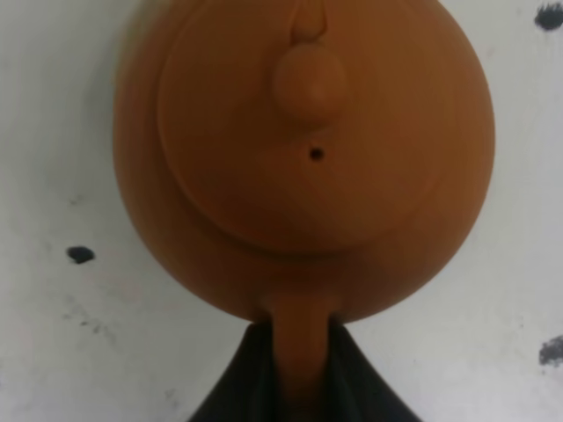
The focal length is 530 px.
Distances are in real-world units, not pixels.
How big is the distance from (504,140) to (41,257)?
16.6 centimetres

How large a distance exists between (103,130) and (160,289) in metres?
0.06

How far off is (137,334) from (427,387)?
0.10 m

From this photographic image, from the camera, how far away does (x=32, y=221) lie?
0.20 meters

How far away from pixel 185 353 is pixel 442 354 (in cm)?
8.9

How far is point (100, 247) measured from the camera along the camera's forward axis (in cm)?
19.2

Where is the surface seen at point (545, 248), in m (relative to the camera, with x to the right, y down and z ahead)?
(0.088, 0.013, 0.179)

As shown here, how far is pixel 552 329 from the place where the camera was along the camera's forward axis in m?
0.18

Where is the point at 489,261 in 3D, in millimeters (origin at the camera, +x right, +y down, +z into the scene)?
(70, 18, 181)

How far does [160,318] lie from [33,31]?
0.369 feet

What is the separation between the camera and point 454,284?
182mm

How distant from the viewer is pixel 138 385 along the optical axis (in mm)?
193

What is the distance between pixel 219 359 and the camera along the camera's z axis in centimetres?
19.0

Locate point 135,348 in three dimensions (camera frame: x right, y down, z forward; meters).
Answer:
(-0.052, 0.050, 0.193)

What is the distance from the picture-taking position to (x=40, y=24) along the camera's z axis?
193mm

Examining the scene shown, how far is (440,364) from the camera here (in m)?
0.18

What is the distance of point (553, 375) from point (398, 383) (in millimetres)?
51

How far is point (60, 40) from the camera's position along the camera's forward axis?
191 mm
